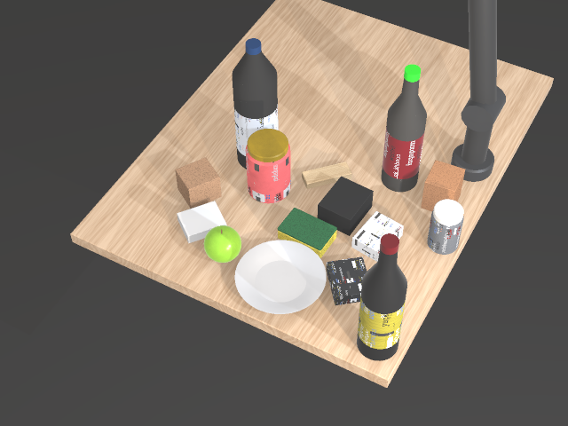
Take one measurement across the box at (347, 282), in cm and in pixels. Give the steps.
Real span ≈ 8.9 cm
Opposite edges: (344, 259), (350, 303)
Span in the image = sqrt((350 - 344)^2 + (303 - 259)^2) = 44 px
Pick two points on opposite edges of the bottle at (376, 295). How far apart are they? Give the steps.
Real span ≈ 7.2 cm
Opposite edges: (361, 294), (404, 299)
Span in the image = sqrt((404 - 361)^2 + (299 - 294)^2) = 43 px
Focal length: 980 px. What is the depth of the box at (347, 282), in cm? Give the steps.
Depth = focal length * real span / span in the image = 980 * 8.9 / 44 = 198.2 cm
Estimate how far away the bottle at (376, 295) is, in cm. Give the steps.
Depth = focal length * real span / span in the image = 980 * 7.2 / 43 = 164.1 cm
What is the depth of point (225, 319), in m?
2.89
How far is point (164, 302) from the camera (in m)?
2.93
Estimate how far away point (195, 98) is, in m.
2.20
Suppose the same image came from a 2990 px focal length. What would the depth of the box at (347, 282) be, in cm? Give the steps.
Depth = focal length * real span / span in the image = 2990 * 8.9 / 44 = 604.8 cm
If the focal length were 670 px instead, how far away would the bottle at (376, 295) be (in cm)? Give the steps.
Depth = focal length * real span / span in the image = 670 * 7.2 / 43 = 112.2 cm
